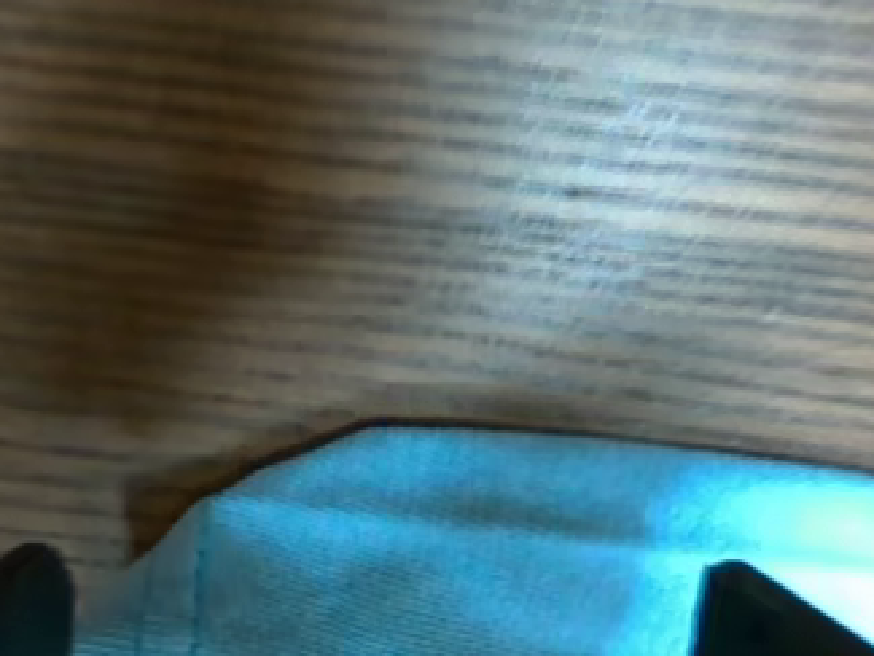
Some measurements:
Query: I need the offset from my fingertips to the pale-blue cloth located at 407,606 along my own left/right, up/down and forward/back axes. [cm] Answer in a sentence.
Result: The arm brings its fingertips to the pale-blue cloth located at 407,606 by translating the gripper 0.3cm right, 1.8cm down and 1.5cm forward.
